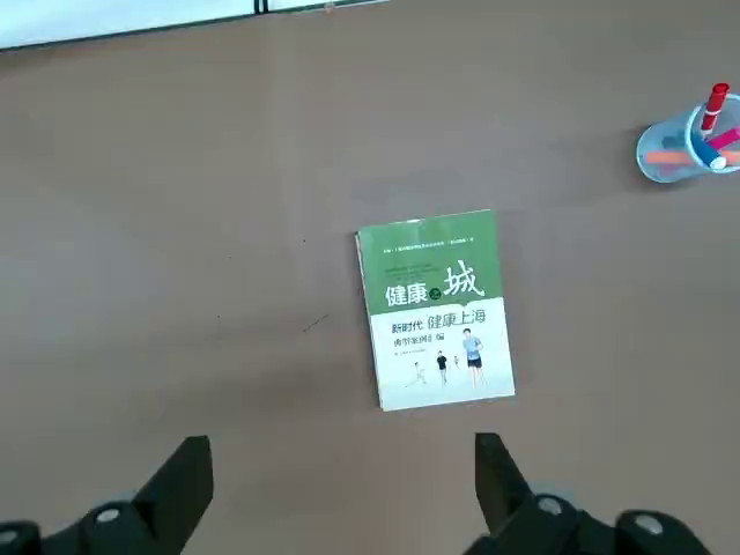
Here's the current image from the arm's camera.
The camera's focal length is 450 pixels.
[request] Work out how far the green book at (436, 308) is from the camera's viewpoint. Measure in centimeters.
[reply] Close to 57.4 centimeters.
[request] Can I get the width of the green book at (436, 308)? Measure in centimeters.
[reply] Around 17.5 centimeters, I'd say.
